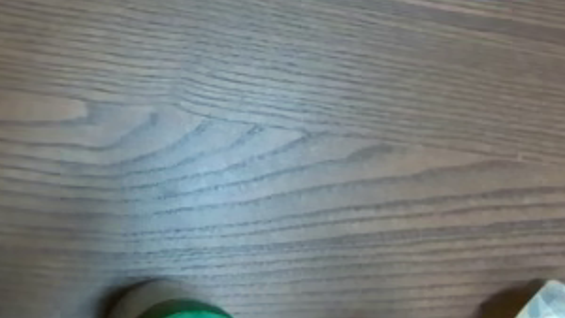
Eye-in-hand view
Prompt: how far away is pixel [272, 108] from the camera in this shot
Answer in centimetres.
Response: 36.7 cm

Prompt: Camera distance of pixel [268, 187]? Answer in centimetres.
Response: 36.4 cm

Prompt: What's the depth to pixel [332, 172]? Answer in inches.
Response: 14.9 in

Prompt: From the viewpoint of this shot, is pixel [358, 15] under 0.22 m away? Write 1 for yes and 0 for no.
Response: 0

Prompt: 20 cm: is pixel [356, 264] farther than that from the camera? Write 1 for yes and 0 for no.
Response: 1

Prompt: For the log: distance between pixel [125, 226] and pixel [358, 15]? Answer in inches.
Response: 7.6 in

